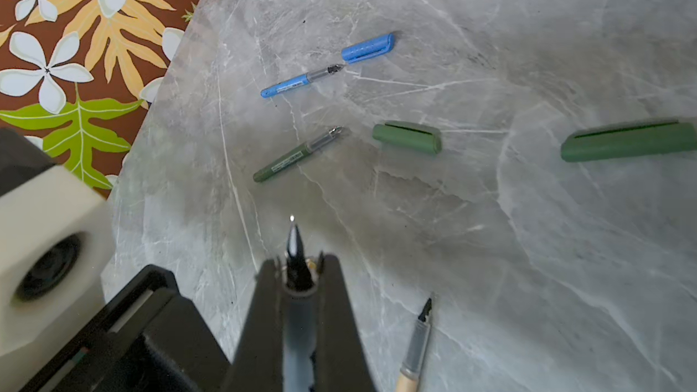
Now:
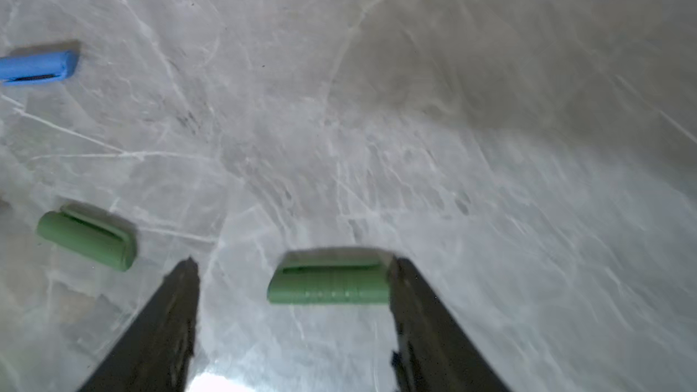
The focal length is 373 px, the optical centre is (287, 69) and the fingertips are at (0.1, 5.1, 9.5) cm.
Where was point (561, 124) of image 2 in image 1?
out of view
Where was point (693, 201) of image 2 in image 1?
out of view
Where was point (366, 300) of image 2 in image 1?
[669, 150]
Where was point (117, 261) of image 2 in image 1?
[430, 145]
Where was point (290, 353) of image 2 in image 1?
[590, 208]
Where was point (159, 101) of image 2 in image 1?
[454, 51]
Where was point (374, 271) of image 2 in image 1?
[675, 126]
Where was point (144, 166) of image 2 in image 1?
[445, 92]
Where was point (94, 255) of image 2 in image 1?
[412, 143]
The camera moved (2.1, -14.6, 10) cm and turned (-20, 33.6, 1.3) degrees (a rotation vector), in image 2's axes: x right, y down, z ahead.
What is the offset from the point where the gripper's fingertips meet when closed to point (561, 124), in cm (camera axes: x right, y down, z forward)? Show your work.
In image 1: out of view, so can't triangulate
Depth by eye ≈ 16.9 cm
Right of the camera ≈ 12.4 cm
Down from the camera ≈ 2.3 cm
Offset = (right, down, depth) − fingertips = (12.4, 2.3, 16.9) − (0.1, 5.1, 9.5) = (12.3, -2.8, 7.4) cm
Between the fingers? no
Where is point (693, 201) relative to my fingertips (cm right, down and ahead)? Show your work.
In image 1: out of view, so can't triangulate
Depth by eye ≈ 15.4 cm
Right of the camera ≈ 16.8 cm
Down from the camera ≈ 5.1 cm
Offset = (right, down, depth) − fingertips = (16.8, 5.1, 15.4) − (0.1, 5.1, 9.5) = (16.7, 0.0, 5.9) cm
Between the fingers? no
